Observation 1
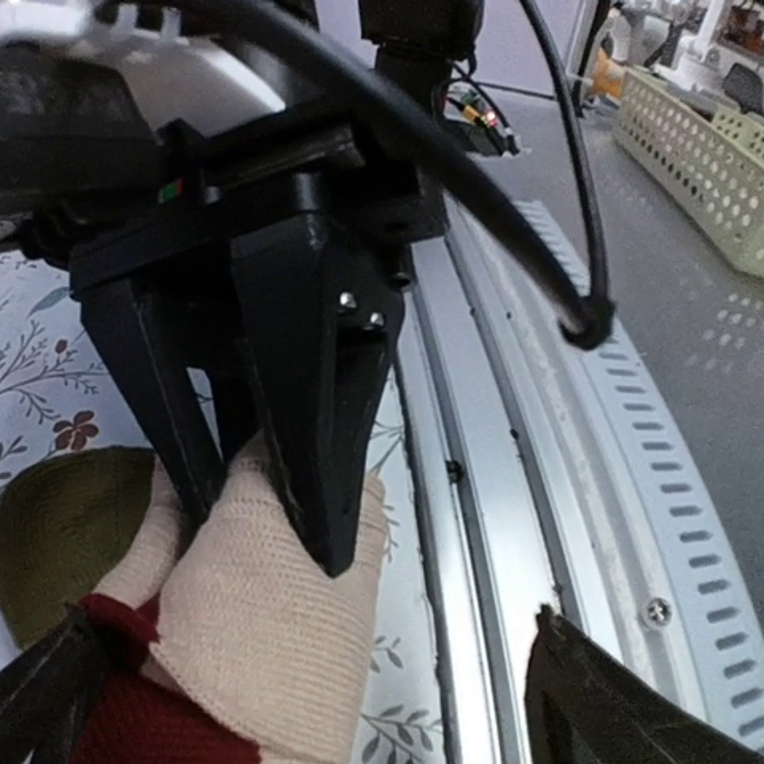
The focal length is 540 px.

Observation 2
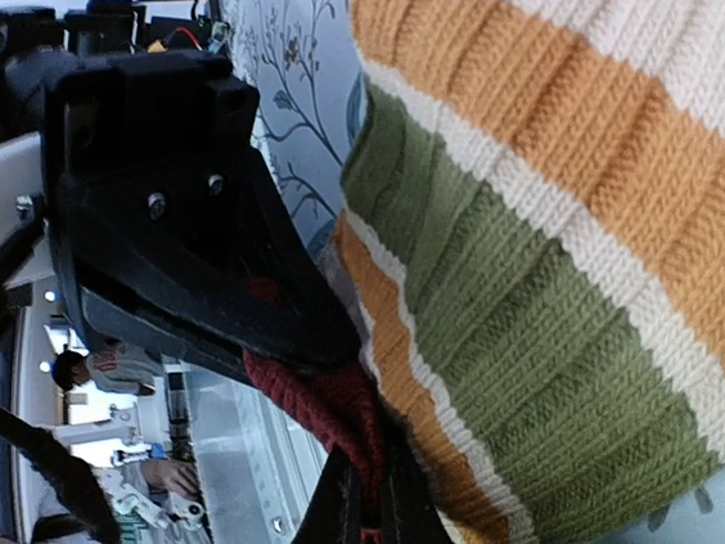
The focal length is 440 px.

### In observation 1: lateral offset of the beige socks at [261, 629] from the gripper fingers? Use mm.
left: 10

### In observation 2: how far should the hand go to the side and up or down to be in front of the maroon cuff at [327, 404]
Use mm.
left: 10 and up: 17

